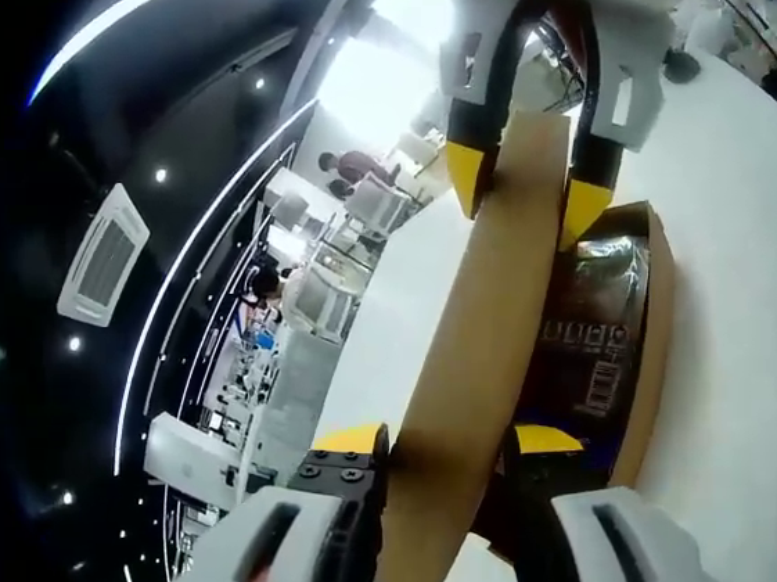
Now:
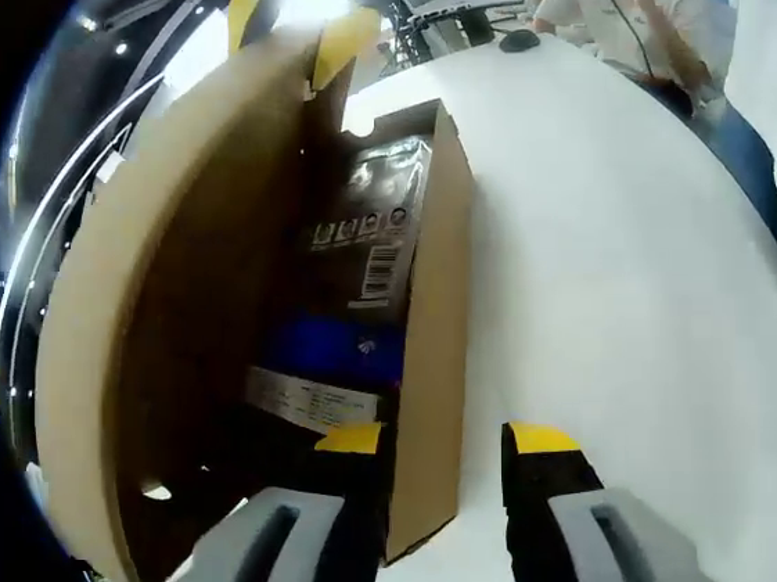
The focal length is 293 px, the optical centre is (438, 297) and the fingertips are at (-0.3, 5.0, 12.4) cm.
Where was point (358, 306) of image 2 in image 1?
[582, 411]
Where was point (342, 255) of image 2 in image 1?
[571, 360]
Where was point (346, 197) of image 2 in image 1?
[572, 298]
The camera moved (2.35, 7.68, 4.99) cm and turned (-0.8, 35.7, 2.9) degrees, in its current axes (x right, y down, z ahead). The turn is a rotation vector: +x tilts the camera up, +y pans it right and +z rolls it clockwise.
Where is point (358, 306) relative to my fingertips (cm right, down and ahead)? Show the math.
Same point in image 1: (582, 411)
Lens distortion: too large to triangulate
Estimated depth ≈ 16.2 cm
Right of the camera ≈ -4.6 cm
Down from the camera ≈ 0.5 cm
Offset = (right, down, depth) − fingertips = (-4.6, 0.5, 16.2) − (-0.3, 5.0, 12.4) = (-4.3, -4.5, 3.8) cm
Between the fingers? no
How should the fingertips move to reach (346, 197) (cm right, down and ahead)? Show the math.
Same point in image 1: (572, 298)
Lens distortion: too large to triangulate
Estimated depth ≈ 20.9 cm
Right of the camera ≈ -7.1 cm
Down from the camera ≈ -7.7 cm
Offset = (right, down, depth) − fingertips = (-7.1, -7.7, 20.9) − (-0.3, 5.0, 12.4) = (-6.8, -12.7, 8.5) cm
Between the fingers? no
